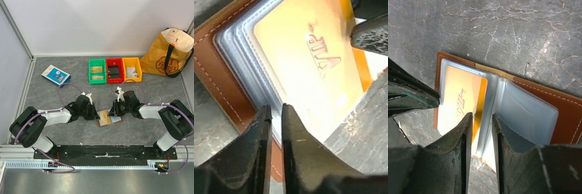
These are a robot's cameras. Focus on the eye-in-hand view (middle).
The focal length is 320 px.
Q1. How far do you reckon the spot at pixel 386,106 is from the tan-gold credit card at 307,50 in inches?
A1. 4.7 inches.

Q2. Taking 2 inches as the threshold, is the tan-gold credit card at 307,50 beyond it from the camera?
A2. Yes.

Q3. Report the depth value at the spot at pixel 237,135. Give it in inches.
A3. 6.3 inches.

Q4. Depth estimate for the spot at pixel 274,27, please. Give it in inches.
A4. 5.2 inches.

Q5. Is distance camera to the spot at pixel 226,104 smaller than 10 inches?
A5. Yes.

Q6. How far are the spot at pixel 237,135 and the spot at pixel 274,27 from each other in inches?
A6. 2.3 inches.

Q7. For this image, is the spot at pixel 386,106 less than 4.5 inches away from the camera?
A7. No.

